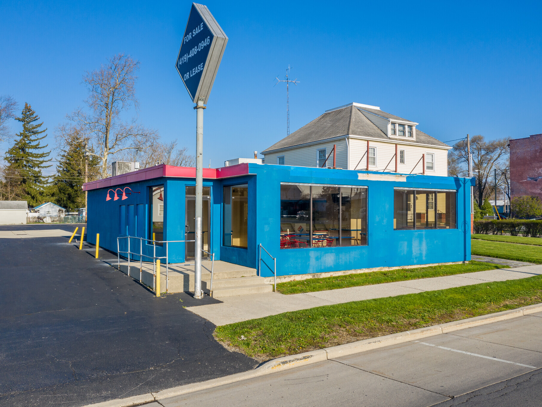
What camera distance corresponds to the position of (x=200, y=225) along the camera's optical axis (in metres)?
9.66

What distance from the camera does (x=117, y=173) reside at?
1816 cm

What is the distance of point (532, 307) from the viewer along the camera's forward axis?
9.62 metres

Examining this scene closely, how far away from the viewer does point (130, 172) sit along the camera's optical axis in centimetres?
1586

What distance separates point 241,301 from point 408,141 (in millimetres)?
27152

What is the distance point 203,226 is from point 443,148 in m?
27.3

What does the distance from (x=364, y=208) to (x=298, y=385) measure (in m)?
9.50

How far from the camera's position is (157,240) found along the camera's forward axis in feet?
43.9

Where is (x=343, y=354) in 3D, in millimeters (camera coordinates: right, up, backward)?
(1169, -2424, -6517)

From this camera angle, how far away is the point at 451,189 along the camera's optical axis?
1620 centimetres

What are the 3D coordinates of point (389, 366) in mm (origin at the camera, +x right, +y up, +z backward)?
(1744, -2394, -5957)

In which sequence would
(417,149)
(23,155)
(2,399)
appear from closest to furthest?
(2,399), (417,149), (23,155)

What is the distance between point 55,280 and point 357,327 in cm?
913

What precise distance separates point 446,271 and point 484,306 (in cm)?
527

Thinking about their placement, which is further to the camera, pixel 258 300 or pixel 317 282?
pixel 317 282

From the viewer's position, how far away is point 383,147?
3133 cm

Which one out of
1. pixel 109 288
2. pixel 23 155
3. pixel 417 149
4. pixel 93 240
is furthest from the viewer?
pixel 23 155

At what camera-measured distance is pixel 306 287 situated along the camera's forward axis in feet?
37.5

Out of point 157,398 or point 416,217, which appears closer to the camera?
point 157,398

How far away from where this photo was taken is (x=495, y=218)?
186 feet

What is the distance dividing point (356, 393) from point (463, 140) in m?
65.8

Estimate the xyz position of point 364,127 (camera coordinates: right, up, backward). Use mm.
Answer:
(7263, 5905, -31449)
